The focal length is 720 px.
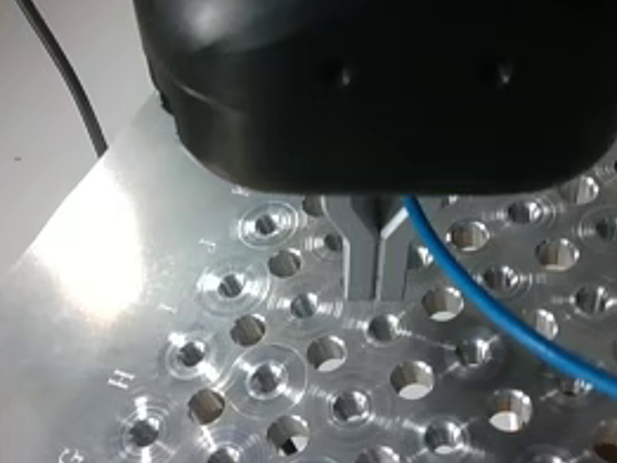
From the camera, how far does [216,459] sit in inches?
5.93

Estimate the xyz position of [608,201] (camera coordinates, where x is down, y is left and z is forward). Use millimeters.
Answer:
(-7, -71, 169)

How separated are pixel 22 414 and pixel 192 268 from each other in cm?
5.2

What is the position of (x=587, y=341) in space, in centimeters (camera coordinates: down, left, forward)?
(2.3, -5.8, 14.9)

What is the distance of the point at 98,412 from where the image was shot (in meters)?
0.162

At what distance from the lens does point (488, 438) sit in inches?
5.55

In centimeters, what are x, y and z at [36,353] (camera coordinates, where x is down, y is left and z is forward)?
(3.0, 6.6, 17.6)

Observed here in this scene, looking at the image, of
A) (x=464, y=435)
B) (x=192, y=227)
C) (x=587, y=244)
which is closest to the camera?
(x=464, y=435)

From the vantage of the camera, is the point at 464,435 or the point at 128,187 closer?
the point at 464,435

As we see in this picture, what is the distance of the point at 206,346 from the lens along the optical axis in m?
0.167

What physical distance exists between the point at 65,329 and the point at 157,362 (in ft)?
0.092

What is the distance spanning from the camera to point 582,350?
148 mm

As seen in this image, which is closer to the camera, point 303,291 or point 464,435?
point 464,435

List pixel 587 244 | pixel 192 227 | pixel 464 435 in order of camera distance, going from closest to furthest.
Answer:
1. pixel 464 435
2. pixel 587 244
3. pixel 192 227

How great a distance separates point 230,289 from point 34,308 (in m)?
0.052

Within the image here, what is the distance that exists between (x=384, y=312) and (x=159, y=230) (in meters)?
0.067

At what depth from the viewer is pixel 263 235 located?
0.607 feet

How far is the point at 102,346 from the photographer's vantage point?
0.568ft

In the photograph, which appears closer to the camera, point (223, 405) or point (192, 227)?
point (223, 405)

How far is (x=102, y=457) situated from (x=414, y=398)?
0.225 feet

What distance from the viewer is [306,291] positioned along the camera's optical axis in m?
0.171

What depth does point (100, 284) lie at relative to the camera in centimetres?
18.5

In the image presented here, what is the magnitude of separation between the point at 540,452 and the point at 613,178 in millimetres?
72
